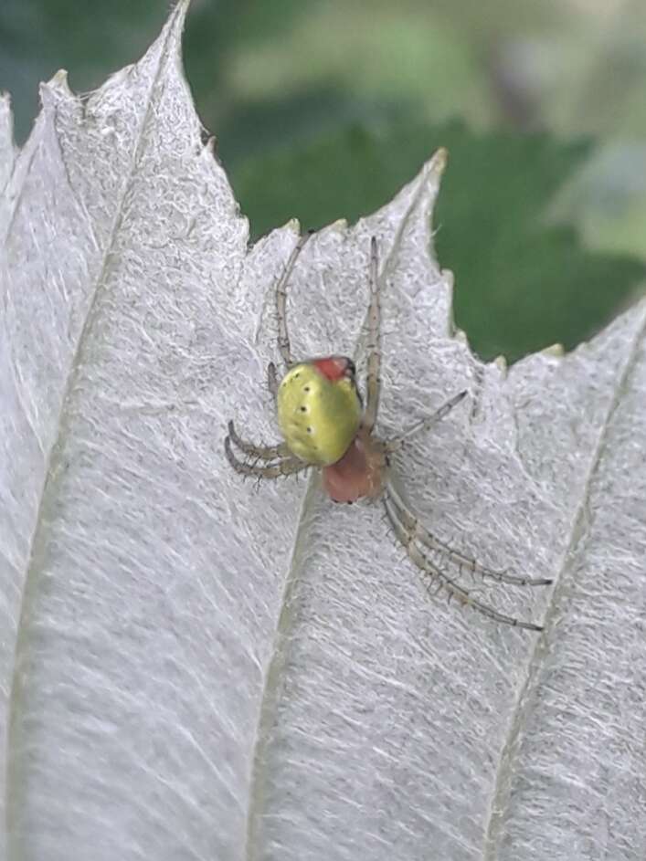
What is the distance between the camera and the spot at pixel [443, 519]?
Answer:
approx. 6.9 centimetres
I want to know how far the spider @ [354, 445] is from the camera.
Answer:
approx. 7.2 centimetres
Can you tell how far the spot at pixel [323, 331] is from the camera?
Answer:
approx. 7.0 centimetres
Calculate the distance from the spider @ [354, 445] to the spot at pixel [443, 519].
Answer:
approx. 0.5 centimetres
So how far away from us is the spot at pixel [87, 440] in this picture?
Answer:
approx. 7.3 centimetres
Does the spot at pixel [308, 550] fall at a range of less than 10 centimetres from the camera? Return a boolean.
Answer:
true
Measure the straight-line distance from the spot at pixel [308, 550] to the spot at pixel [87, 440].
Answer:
approx. 1.0 centimetres
